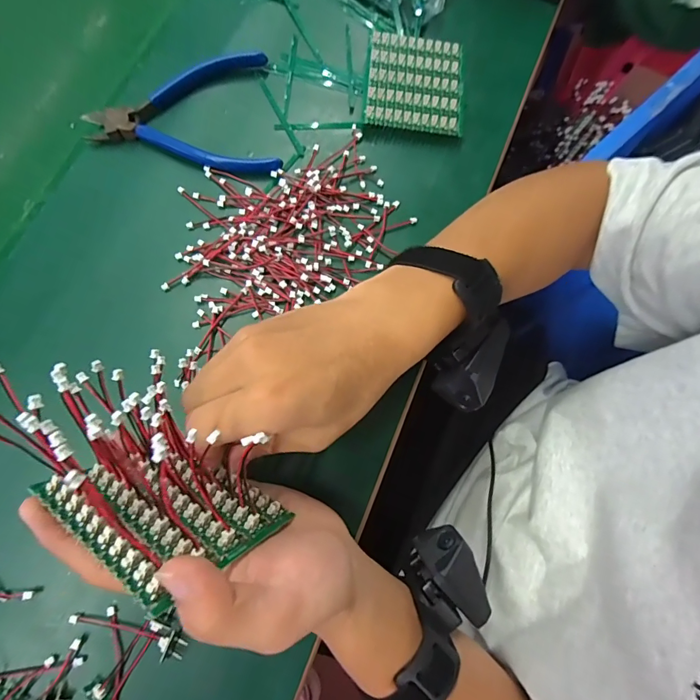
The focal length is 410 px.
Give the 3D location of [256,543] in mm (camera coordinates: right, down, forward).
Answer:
(-44, 90, 192)

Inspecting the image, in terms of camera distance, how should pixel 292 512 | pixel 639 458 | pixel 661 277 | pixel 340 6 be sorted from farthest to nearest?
pixel 340 6, pixel 639 458, pixel 661 277, pixel 292 512

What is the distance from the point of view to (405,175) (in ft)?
1.088

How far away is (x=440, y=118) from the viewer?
333mm

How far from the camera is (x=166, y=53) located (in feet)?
1.133

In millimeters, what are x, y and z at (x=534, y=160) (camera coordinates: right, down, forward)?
(272, -279, 609)

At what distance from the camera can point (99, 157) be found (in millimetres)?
311

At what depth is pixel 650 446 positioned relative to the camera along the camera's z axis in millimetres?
279

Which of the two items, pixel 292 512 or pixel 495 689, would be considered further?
pixel 495 689

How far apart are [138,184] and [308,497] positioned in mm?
258

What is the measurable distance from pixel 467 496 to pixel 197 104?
406mm

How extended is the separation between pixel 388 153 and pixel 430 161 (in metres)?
0.035

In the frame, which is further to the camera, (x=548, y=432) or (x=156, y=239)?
(x=548, y=432)

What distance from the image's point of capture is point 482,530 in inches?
13.93

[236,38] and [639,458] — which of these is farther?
[236,38]

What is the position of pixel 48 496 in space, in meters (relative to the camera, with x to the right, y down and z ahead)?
(-0.127, 0.061, 0.172)

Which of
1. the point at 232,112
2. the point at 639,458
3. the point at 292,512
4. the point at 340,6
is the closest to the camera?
the point at 292,512

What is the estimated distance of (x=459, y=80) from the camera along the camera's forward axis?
34.2cm

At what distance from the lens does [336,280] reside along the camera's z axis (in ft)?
0.989

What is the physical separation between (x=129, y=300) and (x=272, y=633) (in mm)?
235

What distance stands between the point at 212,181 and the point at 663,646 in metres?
0.395

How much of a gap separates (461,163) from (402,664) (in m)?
0.349

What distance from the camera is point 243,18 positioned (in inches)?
14.10
